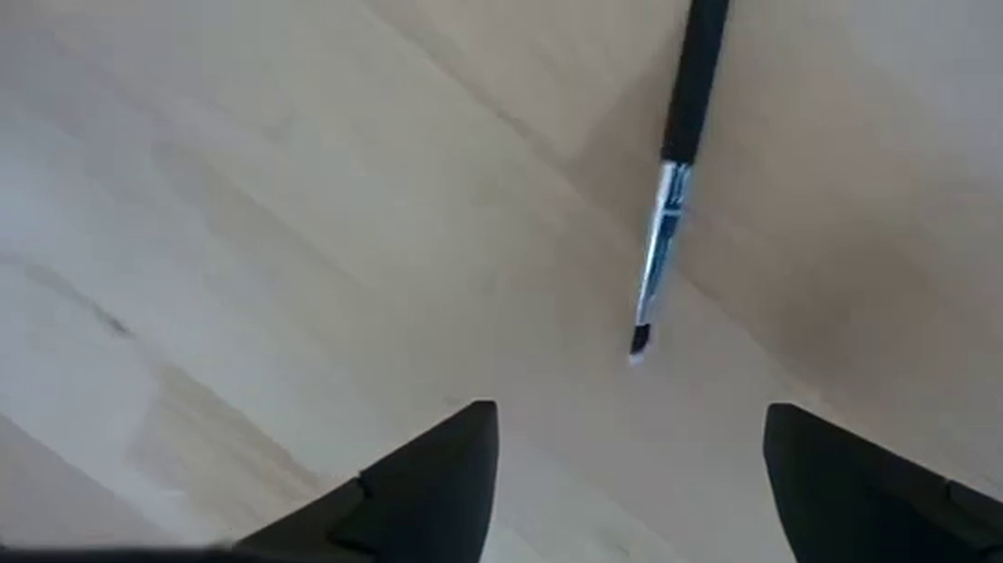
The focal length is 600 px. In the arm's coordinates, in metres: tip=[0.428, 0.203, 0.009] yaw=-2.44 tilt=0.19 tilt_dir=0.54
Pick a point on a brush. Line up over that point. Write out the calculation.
Brush: pixel (667, 194)
Spot straight below the gripper: (648, 388)
Gap right in the picture ≈ 0.002 m
Gap up in the picture ≈ 0.040 m
Picture right, in the arm's axes = (cos(yaw), sin(yaw)) = (cos(-2.44), sin(-2.44)) = (-0.764, -0.645)
Picture up, in the arm's axes = (-sin(yaw), cos(yaw)) = (0.645, -0.764)
Move = gap right * picture right + gap up * picture up = 0.002 * (-0.764, -0.645) + 0.040 * (0.645, -0.764) = (0.024, -0.032) m
Goal = tip + move = (0.428, 0.203) + (0.024, -0.032) = (0.452, 0.171) m
Length of the move = sqrt(0.024^2 + (-0.032)^2) = 0.040 m
Lined up already (within 0.02 m)? 0.040 >= 0.02, so no
